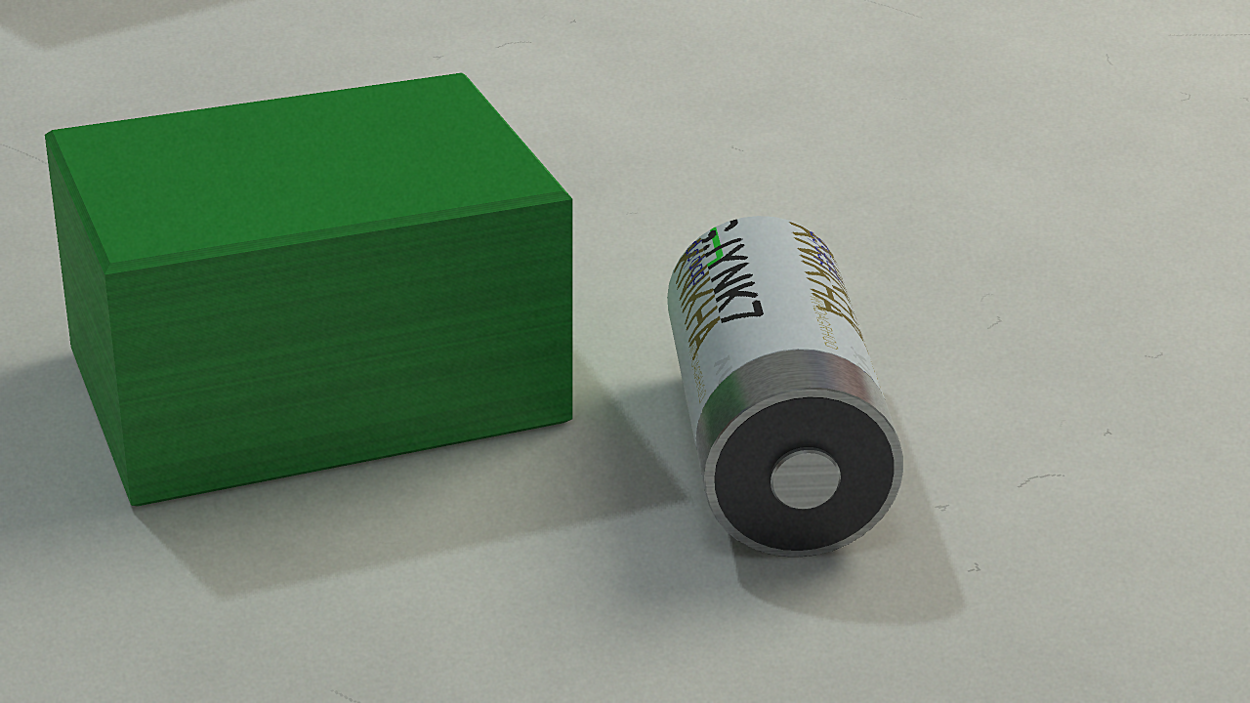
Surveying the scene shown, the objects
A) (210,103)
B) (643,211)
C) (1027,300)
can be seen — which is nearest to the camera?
(1027,300)

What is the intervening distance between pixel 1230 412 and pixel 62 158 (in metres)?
0.17

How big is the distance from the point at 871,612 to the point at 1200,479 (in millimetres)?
59

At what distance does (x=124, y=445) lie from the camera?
0.30 metres

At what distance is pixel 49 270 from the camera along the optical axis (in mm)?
370

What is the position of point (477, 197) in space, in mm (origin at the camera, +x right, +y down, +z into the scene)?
(-20, -21, 310)

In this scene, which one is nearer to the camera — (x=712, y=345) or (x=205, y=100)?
(x=712, y=345)

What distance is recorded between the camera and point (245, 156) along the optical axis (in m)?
0.32

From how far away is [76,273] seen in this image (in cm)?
32.1

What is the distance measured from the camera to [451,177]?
1.035ft

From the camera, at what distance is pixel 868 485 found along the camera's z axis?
0.972 feet

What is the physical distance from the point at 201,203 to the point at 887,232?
12.8 centimetres

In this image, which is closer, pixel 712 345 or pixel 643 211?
pixel 712 345

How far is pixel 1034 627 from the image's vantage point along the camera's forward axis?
11.36 inches

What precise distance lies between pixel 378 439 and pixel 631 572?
0.04 meters

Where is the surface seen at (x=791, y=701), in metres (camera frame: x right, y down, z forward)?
(0.020, 0.042, 0.275)

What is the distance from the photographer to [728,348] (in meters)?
0.30

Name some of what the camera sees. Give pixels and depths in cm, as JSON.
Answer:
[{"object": "battery", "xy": [780, 390], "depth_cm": 28.9}]
